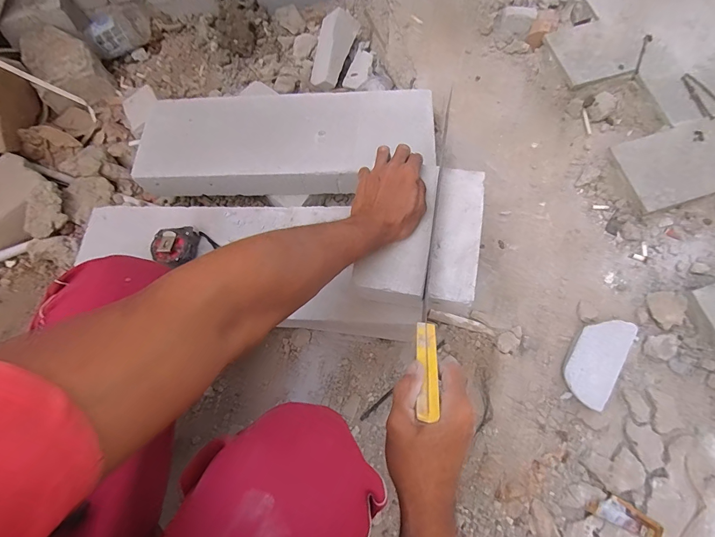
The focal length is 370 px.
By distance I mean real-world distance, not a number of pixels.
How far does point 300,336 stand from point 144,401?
1.613 feet

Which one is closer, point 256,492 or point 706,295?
point 256,492

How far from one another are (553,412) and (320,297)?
429 mm

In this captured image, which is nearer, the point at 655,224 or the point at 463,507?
the point at 463,507

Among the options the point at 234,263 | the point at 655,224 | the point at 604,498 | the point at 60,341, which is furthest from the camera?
the point at 655,224

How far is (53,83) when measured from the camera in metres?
0.857

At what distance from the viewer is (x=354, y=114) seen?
71.0 cm

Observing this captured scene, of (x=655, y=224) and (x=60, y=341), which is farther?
(x=655, y=224)

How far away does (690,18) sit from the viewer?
2.591ft

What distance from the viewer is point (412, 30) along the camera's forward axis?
0.880m

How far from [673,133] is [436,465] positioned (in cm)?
79.0

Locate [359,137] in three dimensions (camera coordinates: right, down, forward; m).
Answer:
(0.004, -0.249, 0.700)

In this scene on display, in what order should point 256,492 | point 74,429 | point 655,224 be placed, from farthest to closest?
1. point 655,224
2. point 256,492
3. point 74,429

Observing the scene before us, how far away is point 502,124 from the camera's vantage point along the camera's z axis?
79.9cm

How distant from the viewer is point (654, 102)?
2.435 feet

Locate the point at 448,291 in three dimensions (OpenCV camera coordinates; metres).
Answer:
(0.117, 0.030, 0.472)

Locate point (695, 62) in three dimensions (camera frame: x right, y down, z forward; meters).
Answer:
(0.686, -0.416, 0.748)

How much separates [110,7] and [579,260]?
1276 millimetres

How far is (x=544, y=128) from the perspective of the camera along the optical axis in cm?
78.6

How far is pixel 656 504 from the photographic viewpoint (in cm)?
55.7

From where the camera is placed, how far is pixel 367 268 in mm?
494

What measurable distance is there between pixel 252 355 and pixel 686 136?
36.16 inches

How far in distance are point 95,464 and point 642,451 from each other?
28.71 inches
